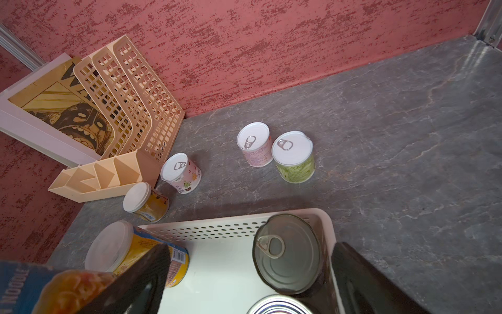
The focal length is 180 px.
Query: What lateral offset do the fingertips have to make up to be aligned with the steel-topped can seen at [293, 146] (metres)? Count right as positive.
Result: +0.083
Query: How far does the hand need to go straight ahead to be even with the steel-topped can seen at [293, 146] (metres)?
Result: 0.238
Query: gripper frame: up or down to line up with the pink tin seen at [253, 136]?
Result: down
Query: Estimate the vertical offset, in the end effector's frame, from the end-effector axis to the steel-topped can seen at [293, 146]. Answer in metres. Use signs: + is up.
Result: -0.048
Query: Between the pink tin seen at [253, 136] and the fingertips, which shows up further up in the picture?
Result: the pink tin seen at [253, 136]
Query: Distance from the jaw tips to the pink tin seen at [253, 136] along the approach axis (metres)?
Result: 0.297
